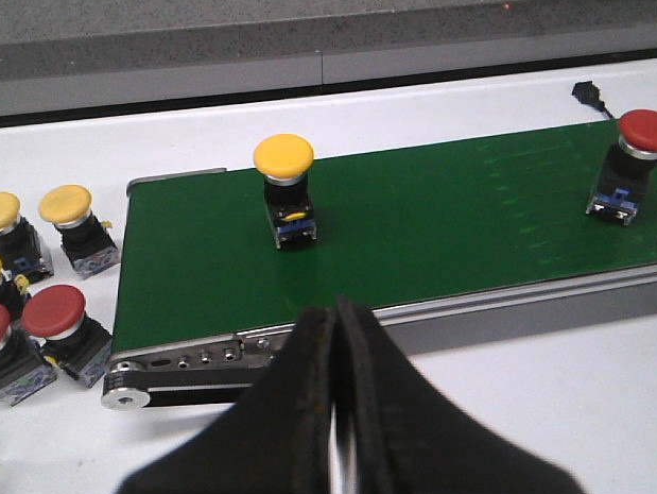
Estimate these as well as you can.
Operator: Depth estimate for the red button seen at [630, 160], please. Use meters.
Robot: Roughly 0.350 m.
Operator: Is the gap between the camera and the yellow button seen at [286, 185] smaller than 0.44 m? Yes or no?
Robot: Yes.
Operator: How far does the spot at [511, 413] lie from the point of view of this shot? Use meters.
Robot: The depth is 0.371 m.
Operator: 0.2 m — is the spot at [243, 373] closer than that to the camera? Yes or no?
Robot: No.
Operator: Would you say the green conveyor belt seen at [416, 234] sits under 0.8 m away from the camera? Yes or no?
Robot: Yes.
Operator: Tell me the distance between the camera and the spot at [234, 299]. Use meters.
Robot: 0.349 m or so.
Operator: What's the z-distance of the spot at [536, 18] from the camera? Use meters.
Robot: 0.571 m.
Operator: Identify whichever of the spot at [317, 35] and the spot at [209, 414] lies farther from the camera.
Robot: The spot at [317, 35] is farther.
